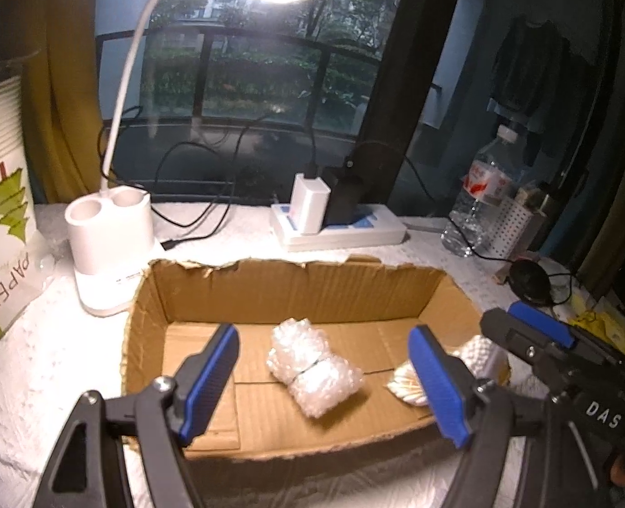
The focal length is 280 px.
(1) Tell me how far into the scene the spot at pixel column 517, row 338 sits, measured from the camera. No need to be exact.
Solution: 0.11 m.
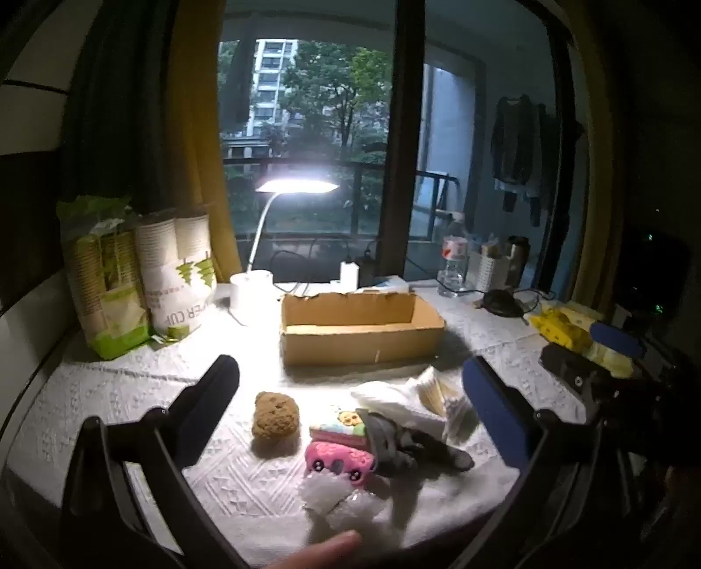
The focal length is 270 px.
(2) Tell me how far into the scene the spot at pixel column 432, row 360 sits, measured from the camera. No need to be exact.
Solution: 0.43 m.
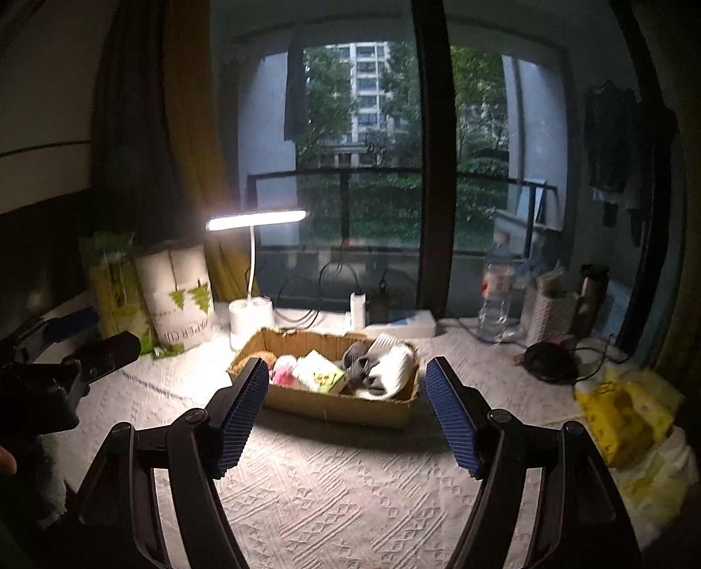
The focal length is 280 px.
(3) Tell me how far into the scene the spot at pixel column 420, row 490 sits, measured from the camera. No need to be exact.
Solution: 0.24 m.
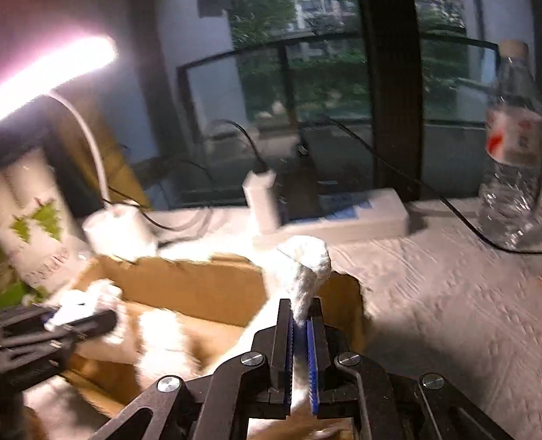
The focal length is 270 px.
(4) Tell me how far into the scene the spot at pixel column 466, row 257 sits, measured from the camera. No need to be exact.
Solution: 0.23 m.
